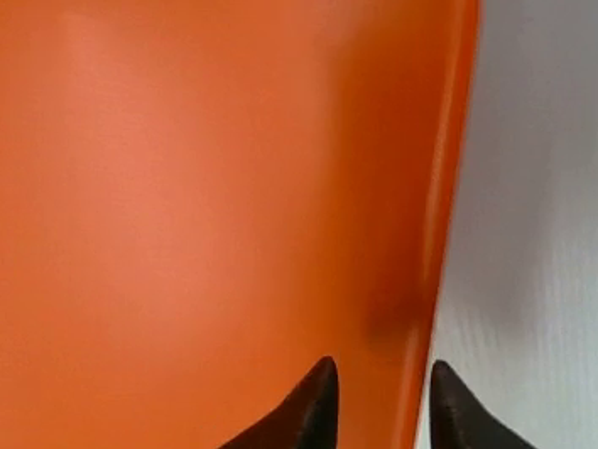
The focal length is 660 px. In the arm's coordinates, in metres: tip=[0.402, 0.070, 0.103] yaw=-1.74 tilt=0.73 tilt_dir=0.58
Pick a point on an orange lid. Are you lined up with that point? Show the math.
Orange lid: pixel (161, 115)
Where the gripper would land if it went straight down: (522, 269)
Gap right in the image ≈ -0.072 m
Gap up in the image ≈ 0.052 m
Image right, in the arm's axes = (cos(yaw), sin(yaw)) = (cos(-1.74), sin(-1.74)) = (-0.168, -0.986)
Image up, in the arm's axes = (-sin(yaw), cos(yaw)) = (0.986, -0.168)
Move = gap right × image right + gap up × image up = -0.072 × (-0.168, -0.986) + 0.052 × (0.986, -0.168) = (0.063, 0.062) m
Target = tip + move = (0.402, 0.070) + (0.063, 0.062) = (0.465, 0.132) m
Distance to move = √(0.063² + 0.062²) = 0.088 m
Lined up (within 0.02 m)? 0.088 ≥ 0.02, so no
